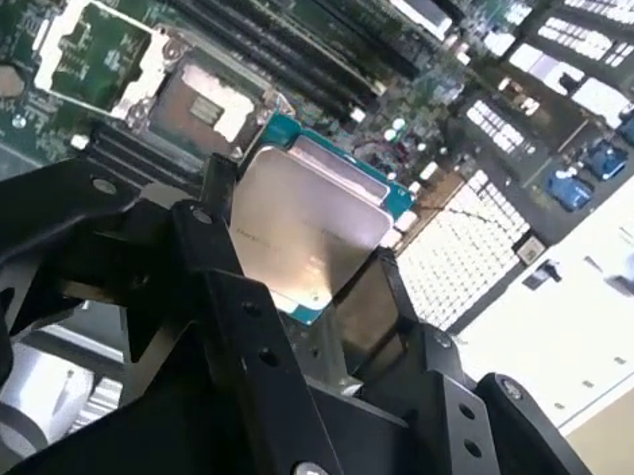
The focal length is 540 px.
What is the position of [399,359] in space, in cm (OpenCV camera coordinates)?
(1.8, 2.7, 11.8)

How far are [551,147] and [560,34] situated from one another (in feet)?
0.28

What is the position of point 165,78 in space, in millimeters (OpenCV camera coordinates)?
(-97, -101, 334)

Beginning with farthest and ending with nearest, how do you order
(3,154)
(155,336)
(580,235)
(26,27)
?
(3,154) > (26,27) > (580,235) > (155,336)

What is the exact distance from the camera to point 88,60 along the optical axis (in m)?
0.33

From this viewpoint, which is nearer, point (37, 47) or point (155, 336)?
point (155, 336)

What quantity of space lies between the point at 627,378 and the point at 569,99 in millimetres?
422

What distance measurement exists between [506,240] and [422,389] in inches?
8.37

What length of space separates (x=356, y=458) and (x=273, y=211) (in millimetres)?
70

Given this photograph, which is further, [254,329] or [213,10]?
[213,10]

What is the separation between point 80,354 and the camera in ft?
0.85

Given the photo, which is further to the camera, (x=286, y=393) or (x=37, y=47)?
(x=37, y=47)

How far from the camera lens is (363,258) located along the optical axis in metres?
0.14

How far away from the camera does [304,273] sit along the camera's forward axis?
0.481ft

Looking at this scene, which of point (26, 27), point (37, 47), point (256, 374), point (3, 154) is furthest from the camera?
point (3, 154)

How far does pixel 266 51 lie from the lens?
335mm

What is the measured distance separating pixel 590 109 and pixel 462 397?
227 millimetres

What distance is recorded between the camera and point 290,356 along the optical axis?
81mm

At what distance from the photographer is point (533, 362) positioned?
556mm

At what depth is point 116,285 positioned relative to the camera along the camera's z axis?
0.10 metres

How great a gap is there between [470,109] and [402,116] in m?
0.04

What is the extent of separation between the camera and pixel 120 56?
32.7cm

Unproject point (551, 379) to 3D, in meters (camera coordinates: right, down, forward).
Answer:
(0.245, 0.149, 0.574)
